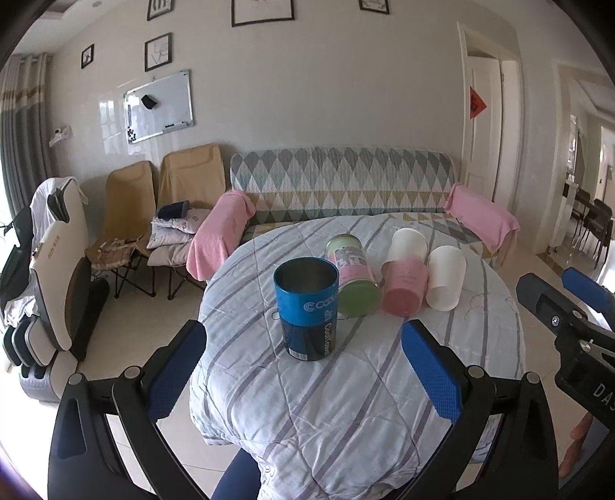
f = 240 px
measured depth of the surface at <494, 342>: 23.2 centimeters
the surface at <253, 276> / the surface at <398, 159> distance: 140.8 centimeters
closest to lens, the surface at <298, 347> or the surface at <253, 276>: the surface at <298, 347>
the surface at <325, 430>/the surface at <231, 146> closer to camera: the surface at <325, 430>
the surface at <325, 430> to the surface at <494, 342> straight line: 25.6 centimeters
